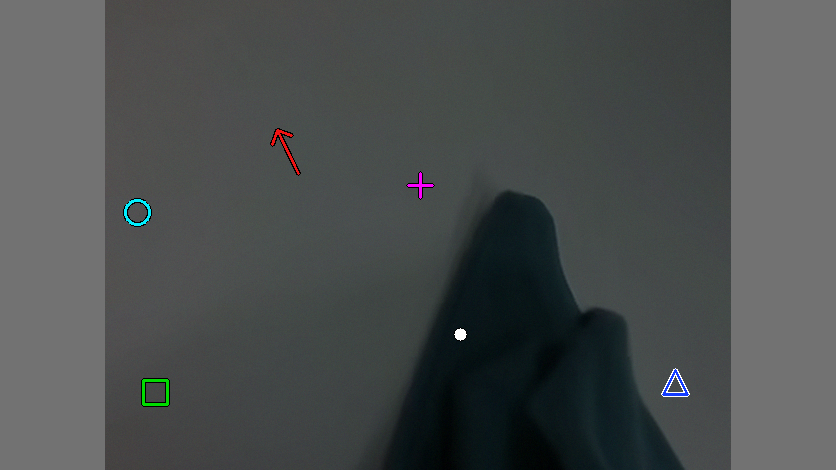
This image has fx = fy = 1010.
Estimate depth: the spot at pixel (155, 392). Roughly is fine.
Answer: about 0.18 m
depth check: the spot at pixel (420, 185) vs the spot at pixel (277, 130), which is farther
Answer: the spot at pixel (420, 185)
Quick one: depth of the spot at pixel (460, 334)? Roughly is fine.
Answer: about 0.29 m
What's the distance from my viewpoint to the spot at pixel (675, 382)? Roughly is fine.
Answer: about 0.42 m
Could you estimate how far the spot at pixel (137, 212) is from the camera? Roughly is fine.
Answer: about 0.20 m
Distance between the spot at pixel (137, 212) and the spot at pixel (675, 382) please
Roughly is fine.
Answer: about 0.29 m
